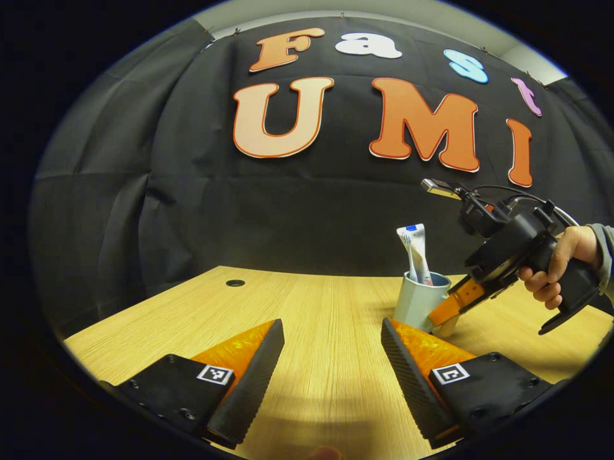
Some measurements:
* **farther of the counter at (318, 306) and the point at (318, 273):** the point at (318, 273)
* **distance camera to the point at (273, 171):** 544 mm
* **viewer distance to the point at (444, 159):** 473 mm
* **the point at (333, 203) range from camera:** 551 mm
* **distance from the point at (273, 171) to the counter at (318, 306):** 415 mm
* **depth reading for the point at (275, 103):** 483 mm
